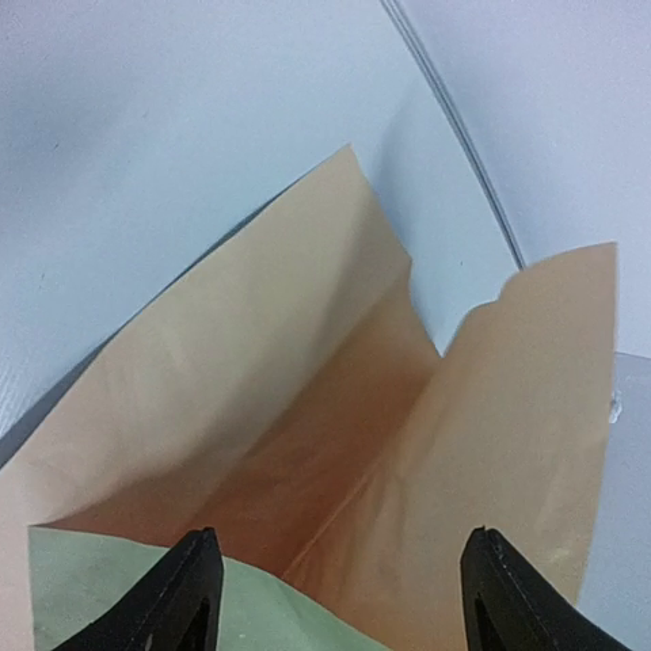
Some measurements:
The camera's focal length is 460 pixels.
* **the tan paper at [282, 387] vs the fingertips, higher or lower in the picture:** Higher.
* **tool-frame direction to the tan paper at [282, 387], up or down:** Down.
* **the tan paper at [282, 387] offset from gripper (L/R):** Left 48 millimetres.
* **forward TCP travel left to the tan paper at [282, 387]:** 213 millimetres.
